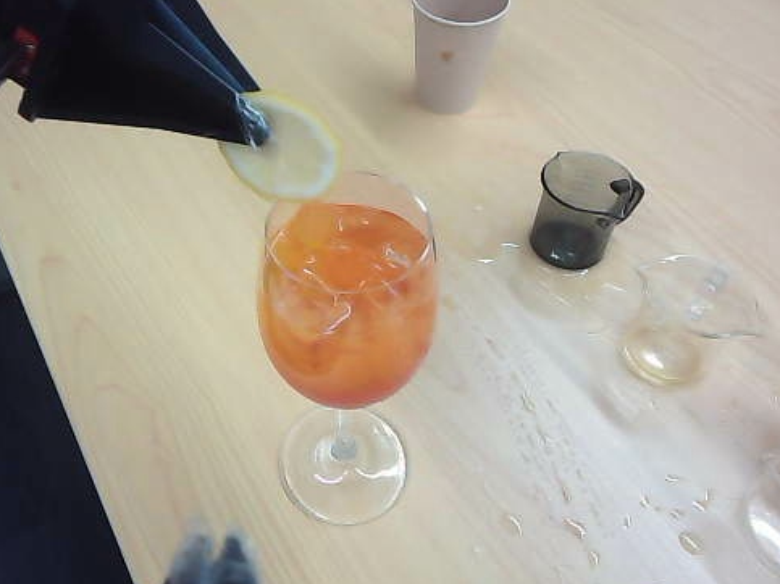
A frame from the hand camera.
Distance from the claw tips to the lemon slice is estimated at 189 mm.
